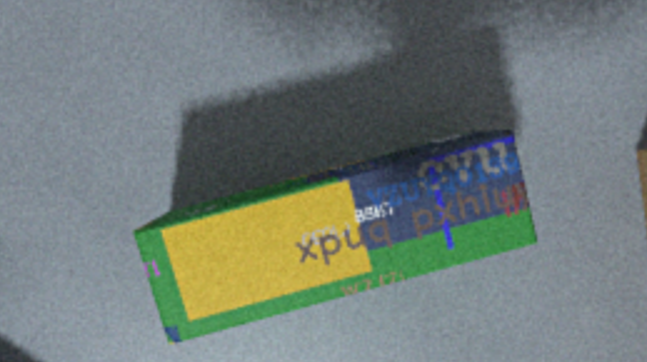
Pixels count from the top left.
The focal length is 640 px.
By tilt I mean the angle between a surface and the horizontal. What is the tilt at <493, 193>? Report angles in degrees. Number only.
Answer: 0
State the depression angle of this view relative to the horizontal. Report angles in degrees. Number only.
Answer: 86
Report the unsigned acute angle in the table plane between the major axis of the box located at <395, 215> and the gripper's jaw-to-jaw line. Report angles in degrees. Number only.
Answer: 16
